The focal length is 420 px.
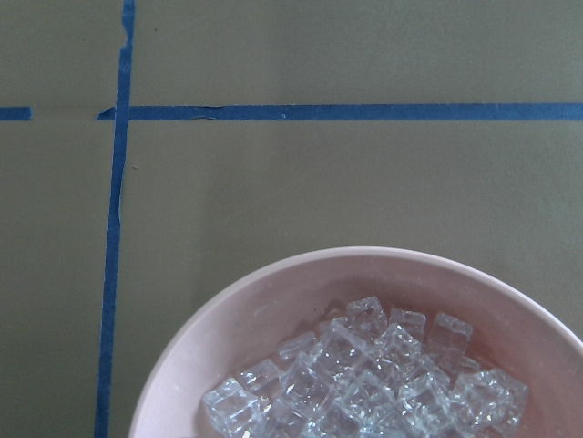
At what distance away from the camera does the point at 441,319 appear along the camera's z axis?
0.22 meters

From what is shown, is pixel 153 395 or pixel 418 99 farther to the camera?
pixel 418 99

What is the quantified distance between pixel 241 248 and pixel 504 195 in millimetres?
163

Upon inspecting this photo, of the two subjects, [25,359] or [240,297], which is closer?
[240,297]

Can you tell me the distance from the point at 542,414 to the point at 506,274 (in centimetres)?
7.8

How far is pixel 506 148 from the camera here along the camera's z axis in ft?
0.82

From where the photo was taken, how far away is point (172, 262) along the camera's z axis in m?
0.28

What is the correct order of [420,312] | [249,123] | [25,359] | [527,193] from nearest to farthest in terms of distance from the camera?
[420,312] < [527,193] < [249,123] < [25,359]

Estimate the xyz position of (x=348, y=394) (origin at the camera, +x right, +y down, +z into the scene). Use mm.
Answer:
(28, 88, 210)

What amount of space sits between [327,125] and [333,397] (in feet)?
0.52

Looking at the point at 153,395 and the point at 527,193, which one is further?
the point at 527,193

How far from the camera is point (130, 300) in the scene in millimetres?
285

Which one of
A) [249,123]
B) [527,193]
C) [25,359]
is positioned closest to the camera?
[527,193]

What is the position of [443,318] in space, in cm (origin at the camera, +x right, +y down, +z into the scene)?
(7.9, 5.2, 22.0)

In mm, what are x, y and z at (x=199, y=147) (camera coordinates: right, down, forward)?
(-62, -47, 280)

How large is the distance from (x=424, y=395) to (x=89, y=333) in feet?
0.73

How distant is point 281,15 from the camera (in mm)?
274

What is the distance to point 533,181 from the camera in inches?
9.68

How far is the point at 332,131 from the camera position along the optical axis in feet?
0.87

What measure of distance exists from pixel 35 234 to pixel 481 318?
29.2cm

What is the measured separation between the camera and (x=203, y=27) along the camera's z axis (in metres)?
0.28

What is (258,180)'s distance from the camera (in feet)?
0.90

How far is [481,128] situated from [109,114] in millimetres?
244
